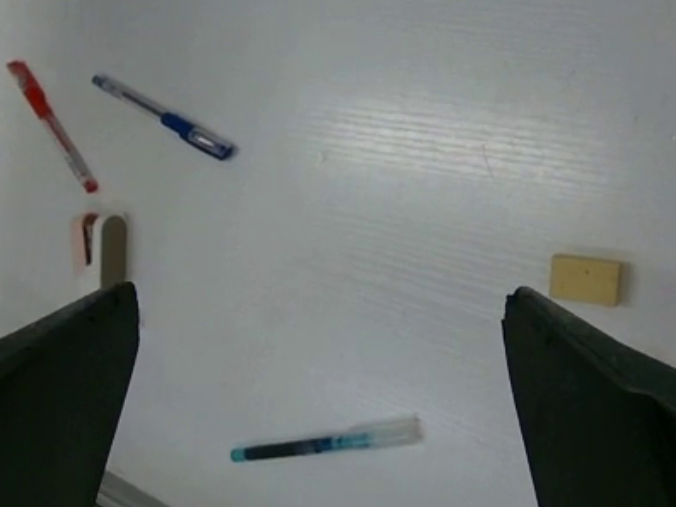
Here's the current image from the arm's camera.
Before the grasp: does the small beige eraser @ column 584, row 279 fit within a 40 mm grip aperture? yes
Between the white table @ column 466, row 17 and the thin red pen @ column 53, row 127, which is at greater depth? the thin red pen
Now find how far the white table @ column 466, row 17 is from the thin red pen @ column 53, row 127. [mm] 359 mm
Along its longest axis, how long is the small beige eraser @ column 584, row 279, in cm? 3.6 cm
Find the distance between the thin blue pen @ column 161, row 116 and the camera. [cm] 48.0 cm
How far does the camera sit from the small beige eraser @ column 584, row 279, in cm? 32.9 cm
